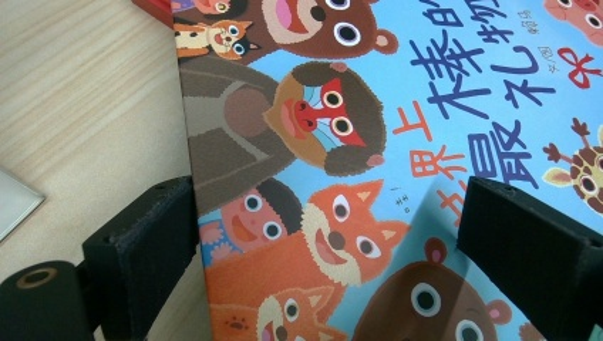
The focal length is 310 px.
how far away is point (205, 223) from point (576, 100)
In centimeters, please. Digits only.

15

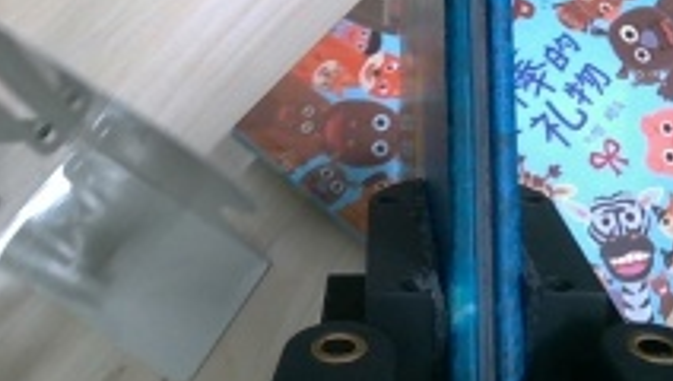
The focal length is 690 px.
how far away is point (258, 220) from point (258, 363)
In centimeters, please. Digits only.

8

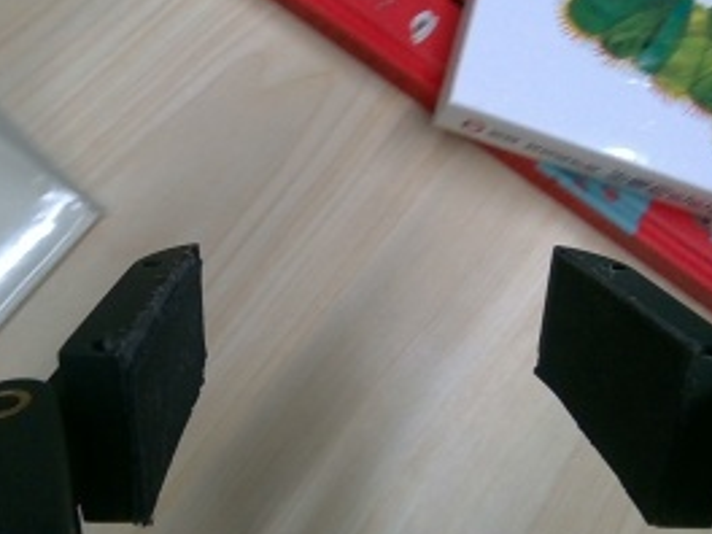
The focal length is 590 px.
how far away is point (411, 284) from point (459, 128)
In centimeters, please. Digits only.

5

